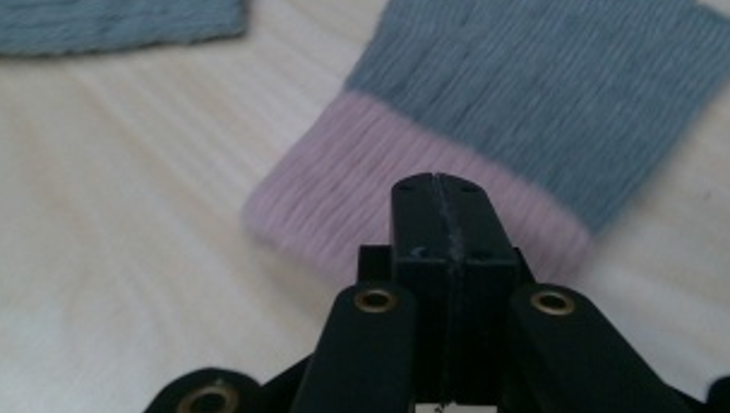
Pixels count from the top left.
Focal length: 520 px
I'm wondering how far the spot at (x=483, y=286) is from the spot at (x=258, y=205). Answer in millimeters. roughly 82 mm
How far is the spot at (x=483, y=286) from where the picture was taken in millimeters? Close to 78 mm.
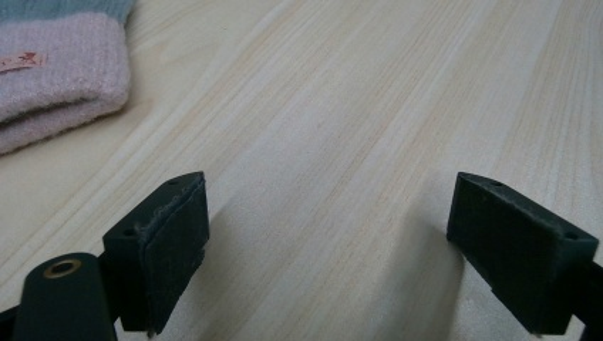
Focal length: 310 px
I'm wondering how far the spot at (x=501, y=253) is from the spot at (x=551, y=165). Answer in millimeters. roughly 67 mm
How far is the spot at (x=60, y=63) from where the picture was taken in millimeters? Close to 113 mm.
